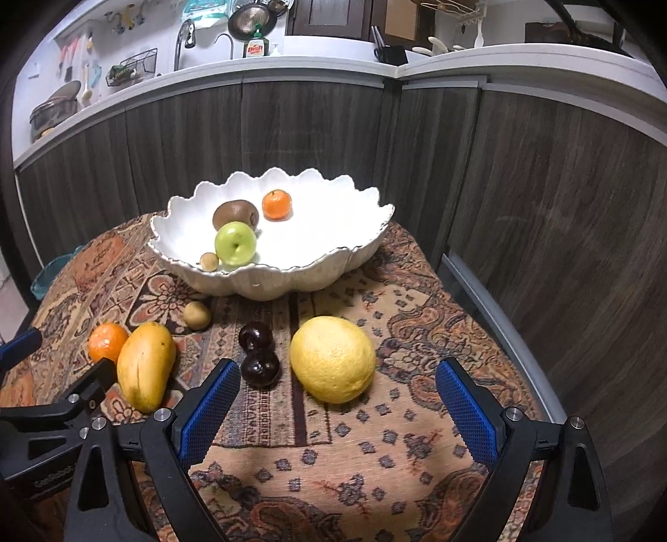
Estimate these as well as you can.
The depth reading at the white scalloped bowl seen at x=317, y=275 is 0.203 meters.
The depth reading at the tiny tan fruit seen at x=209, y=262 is 0.246 meters.
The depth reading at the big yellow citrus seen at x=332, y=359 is 0.143 meters.
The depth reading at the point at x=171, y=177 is 0.627 meters.
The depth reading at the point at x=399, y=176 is 0.654 meters.
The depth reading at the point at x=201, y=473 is 0.114 meters.
